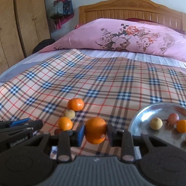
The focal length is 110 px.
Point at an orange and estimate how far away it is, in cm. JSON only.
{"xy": [95, 130], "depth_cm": 13.3}
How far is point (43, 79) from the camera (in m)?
0.429
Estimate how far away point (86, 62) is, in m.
0.581
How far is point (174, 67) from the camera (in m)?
0.432
